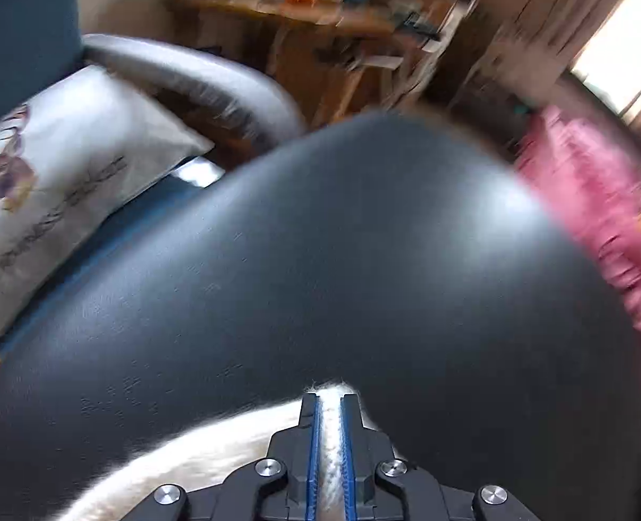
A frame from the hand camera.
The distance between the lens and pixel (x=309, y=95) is 84.7 cm.
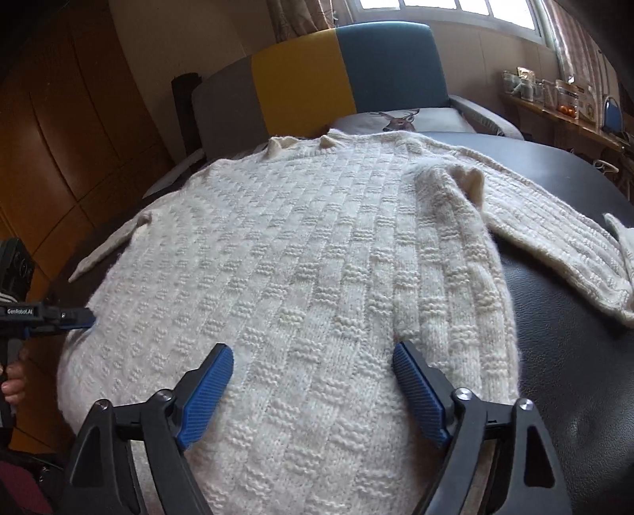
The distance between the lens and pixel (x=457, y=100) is 58.9 cm.
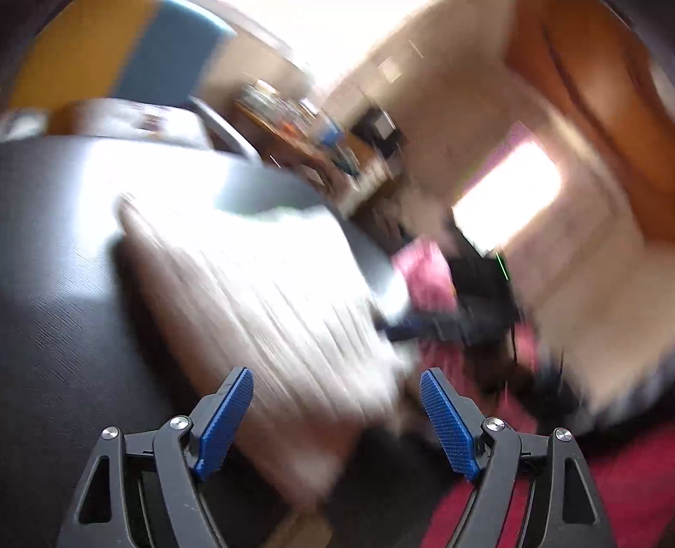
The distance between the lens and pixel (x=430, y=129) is 264.8 cm.
